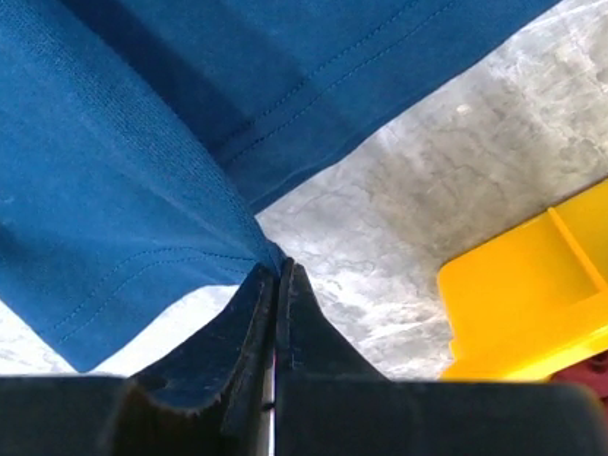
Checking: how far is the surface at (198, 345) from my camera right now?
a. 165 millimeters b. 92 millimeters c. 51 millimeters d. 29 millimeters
b.
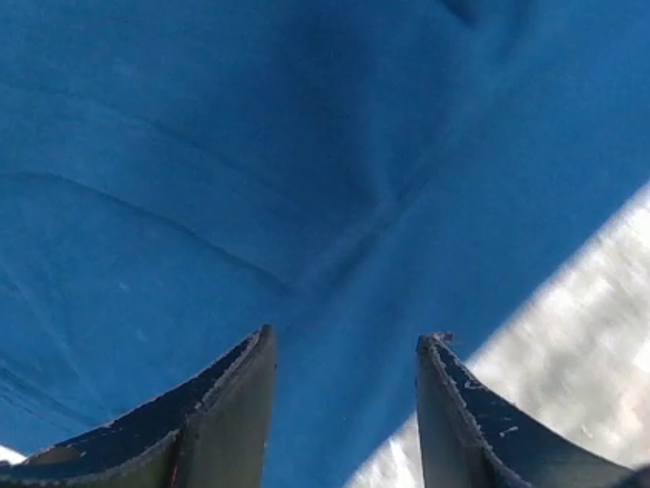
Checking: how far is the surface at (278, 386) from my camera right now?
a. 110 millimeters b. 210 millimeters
b.
